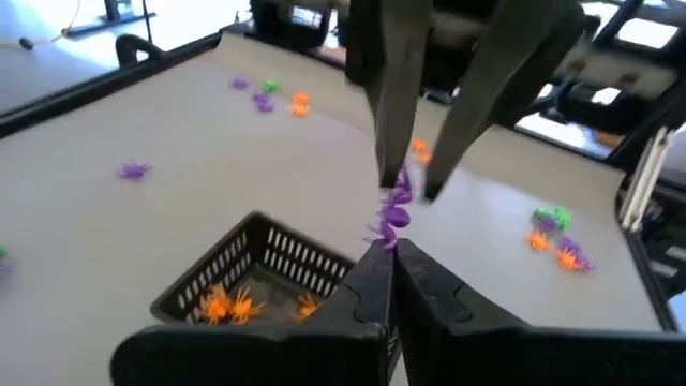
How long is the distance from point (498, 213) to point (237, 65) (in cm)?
49.0

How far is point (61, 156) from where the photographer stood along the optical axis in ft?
1.225

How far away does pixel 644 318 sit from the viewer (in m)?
0.380

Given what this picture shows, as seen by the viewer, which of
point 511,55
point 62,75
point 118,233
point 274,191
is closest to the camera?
point 511,55

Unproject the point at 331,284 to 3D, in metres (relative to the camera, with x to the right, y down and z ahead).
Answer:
(-0.013, 0.076, 0.300)

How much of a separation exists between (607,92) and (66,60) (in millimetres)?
2733

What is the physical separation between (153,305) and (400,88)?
0.683 feet

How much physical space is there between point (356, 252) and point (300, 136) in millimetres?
209

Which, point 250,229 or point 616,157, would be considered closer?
point 250,229

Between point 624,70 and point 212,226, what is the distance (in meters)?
0.335

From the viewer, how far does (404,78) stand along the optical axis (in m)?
0.121

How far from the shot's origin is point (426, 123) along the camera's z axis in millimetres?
586

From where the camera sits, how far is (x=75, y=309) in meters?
0.266

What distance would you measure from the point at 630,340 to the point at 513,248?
42.7cm

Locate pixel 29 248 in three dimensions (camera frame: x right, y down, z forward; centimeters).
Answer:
(-27.0, 4.4, 29.3)

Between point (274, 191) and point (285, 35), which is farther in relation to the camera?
point (274, 191)

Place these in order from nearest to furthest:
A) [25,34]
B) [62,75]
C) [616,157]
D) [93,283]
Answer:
[93,283], [616,157], [62,75], [25,34]

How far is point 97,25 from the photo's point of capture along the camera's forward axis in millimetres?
2443

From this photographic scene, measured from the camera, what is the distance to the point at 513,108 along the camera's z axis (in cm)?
12.6

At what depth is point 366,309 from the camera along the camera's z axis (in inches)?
2.50

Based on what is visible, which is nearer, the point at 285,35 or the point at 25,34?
the point at 285,35

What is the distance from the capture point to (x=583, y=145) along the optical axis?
59.7 centimetres

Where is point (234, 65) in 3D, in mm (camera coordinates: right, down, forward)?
(-196, -229, 605)
